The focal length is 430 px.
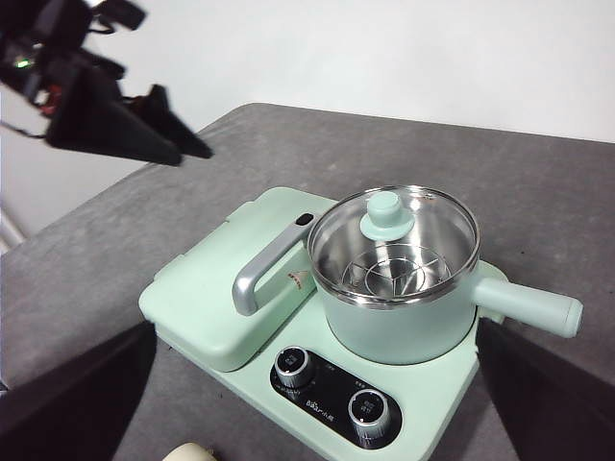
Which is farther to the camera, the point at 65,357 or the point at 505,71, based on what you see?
the point at 505,71

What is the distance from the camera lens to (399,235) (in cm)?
38.4

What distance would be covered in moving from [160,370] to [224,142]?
59.8 centimetres

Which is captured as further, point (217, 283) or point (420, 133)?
point (420, 133)

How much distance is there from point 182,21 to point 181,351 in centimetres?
96.1

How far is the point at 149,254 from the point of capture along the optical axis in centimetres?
70.5

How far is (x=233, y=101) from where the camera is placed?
120.7 centimetres

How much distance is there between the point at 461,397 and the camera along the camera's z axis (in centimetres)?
38.0

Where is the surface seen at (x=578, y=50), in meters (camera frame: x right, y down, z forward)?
(0.392, -0.267, 0.648)

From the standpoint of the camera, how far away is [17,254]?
0.783 metres

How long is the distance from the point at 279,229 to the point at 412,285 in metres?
0.206

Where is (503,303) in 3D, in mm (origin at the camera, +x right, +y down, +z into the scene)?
(156, 62, 362)

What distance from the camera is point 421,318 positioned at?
36.3 cm

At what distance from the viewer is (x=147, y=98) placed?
15.13 inches

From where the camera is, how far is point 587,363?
424mm

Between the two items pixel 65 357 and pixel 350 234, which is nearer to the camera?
pixel 350 234

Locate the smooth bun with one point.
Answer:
[189, 451]

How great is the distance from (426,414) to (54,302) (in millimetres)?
573
